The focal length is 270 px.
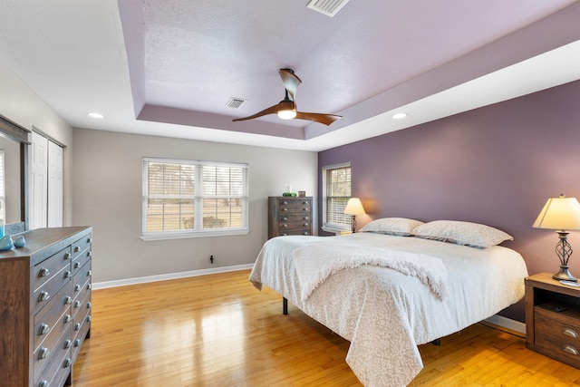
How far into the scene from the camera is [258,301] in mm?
3439

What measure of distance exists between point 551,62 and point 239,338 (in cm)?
344

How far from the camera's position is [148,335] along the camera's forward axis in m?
2.59

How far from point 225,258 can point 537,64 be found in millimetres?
4650

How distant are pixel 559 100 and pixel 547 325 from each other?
1.99 meters

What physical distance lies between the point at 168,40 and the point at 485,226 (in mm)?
3463

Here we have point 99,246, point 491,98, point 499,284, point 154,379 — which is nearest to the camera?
point 154,379

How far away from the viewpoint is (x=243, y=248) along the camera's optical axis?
503 centimetres

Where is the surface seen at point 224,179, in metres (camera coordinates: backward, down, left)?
(-4.93, -0.25, 1.19)

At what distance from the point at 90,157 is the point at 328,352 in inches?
159

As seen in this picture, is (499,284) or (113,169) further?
(113,169)

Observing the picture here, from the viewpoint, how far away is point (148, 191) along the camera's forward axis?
4.33 m

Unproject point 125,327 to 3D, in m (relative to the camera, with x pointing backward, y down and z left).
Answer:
(-2.76, 1.36, 1.67)

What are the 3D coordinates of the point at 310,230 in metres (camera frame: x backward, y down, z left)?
(-5.20, 0.71, -0.39)

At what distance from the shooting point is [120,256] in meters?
4.09

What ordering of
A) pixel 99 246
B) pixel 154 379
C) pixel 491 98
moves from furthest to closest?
1. pixel 99 246
2. pixel 491 98
3. pixel 154 379

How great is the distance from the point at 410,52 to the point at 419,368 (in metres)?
2.32

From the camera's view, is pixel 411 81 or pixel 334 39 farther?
pixel 411 81

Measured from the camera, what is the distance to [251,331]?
2.67 m

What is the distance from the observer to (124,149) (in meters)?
4.12

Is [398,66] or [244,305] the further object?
[244,305]

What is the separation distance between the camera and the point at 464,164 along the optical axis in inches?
128

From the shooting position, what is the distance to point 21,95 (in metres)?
2.31
